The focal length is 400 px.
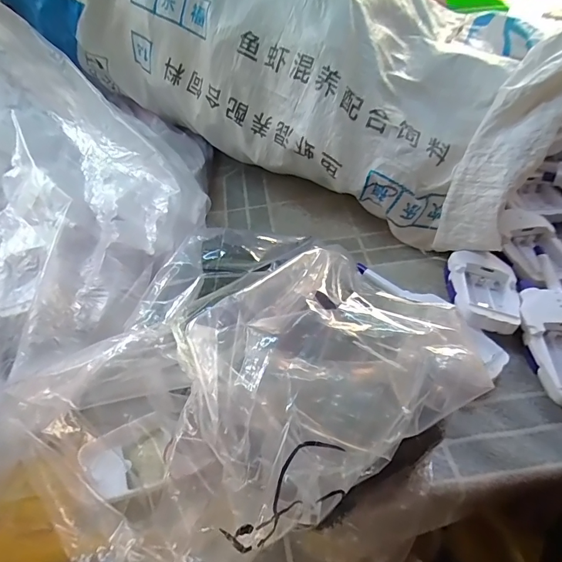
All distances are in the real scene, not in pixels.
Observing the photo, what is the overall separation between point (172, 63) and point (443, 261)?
16.13 inches

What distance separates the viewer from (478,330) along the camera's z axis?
0.369m

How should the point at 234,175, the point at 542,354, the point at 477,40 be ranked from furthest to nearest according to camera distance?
the point at 234,175 > the point at 477,40 > the point at 542,354

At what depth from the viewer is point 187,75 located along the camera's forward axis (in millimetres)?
497

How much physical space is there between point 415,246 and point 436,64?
207 millimetres

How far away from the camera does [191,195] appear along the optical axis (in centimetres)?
44.7

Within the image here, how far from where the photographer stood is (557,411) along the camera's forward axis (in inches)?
13.20

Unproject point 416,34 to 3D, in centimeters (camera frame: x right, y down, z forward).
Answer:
(16.9, -30.8, 48.6)

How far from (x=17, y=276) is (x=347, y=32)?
418mm

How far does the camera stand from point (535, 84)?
0.358 meters

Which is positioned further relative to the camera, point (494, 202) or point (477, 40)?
point (477, 40)

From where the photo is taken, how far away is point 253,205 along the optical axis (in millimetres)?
565

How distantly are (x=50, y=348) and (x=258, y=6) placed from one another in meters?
0.412

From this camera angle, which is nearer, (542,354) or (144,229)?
(542,354)

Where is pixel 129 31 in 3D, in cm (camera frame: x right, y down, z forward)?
(-19.5, -32.3, 50.0)

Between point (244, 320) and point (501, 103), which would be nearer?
point (244, 320)

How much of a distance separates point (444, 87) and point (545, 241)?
20.2cm

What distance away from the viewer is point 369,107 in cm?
43.4

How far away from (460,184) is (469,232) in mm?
50

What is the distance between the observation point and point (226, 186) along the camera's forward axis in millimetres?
594

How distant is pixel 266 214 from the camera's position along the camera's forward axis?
552mm

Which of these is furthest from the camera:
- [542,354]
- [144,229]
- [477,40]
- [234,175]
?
[234,175]

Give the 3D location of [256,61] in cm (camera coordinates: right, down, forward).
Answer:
(-2.9, -25.8, 45.7)
